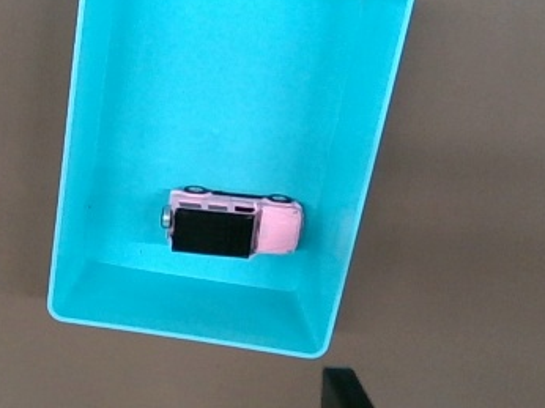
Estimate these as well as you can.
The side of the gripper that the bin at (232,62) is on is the right.
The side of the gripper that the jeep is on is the right.
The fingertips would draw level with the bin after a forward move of 383 millimetres.
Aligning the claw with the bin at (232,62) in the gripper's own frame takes 53 millimetres right and 100 millimetres up.
